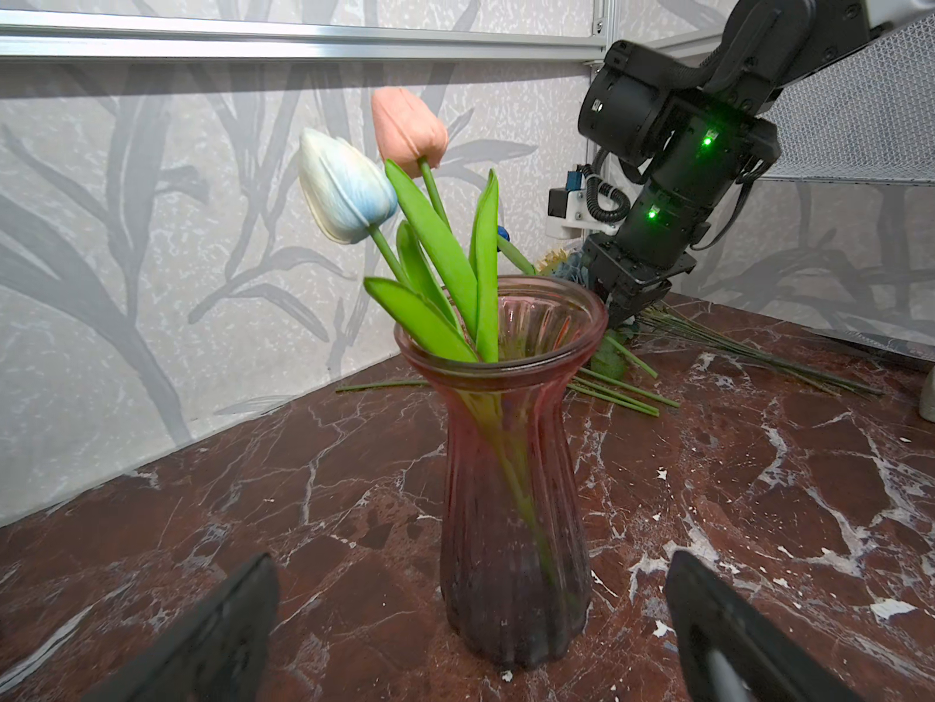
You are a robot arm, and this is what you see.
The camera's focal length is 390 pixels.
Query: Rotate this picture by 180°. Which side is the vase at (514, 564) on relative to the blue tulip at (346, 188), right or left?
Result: left
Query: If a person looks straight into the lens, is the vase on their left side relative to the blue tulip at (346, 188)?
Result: yes
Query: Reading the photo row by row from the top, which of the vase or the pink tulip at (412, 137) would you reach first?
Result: the pink tulip
